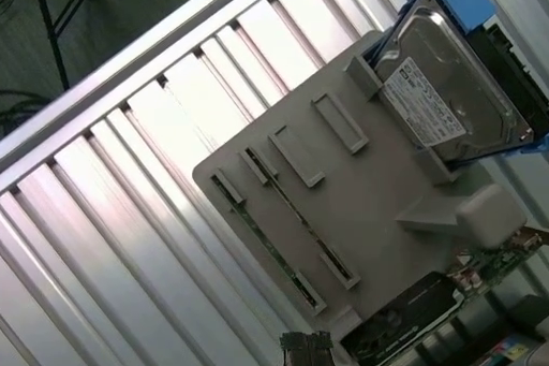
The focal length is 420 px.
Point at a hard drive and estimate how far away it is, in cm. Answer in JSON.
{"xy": [466, 101], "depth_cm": 24.8}
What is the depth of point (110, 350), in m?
0.369
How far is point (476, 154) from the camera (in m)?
0.290
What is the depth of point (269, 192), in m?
0.362
